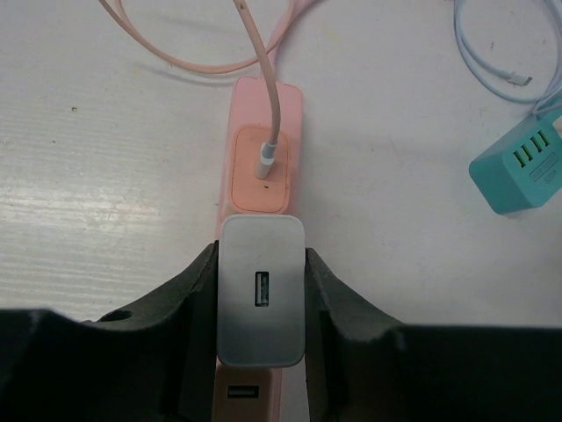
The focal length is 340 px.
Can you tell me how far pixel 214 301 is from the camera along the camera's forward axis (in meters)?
0.114

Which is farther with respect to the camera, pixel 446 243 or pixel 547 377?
pixel 446 243

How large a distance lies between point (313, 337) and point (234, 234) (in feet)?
0.150

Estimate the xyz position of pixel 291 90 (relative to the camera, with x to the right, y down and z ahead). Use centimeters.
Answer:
(0.7, -7.2, 20.1)

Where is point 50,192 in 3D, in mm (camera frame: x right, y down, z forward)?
(-127, -11, 188)

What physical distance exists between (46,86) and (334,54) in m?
0.184

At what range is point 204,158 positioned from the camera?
0.210m

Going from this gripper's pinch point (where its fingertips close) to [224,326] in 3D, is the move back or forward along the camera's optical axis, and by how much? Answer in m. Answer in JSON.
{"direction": "back", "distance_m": 0.034}

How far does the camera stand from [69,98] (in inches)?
7.80

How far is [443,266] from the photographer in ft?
0.776

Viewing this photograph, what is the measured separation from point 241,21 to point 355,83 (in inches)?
3.50

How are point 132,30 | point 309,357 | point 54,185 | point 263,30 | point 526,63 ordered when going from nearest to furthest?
point 309,357 < point 54,185 < point 132,30 < point 263,30 < point 526,63

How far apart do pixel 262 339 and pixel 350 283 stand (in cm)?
11.5

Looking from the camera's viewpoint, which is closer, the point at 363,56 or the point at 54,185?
the point at 54,185

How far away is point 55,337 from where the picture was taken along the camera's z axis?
3.8 centimetres

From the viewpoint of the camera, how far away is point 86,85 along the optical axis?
201 millimetres

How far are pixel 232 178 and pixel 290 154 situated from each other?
2.8cm

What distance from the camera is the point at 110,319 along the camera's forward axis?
0.229ft

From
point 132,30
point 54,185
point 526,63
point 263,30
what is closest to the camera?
point 54,185

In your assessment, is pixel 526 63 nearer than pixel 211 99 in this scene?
No

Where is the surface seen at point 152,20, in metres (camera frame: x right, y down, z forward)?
(-0.081, -0.122, 0.216)

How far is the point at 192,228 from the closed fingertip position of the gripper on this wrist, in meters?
0.071

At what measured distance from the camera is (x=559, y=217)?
26.6 cm

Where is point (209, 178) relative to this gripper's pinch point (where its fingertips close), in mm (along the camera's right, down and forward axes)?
(-37, -39, 60)

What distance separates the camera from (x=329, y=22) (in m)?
0.246

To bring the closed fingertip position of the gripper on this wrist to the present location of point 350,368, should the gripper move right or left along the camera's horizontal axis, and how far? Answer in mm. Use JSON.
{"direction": "right", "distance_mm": 17}

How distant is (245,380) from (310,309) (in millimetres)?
53
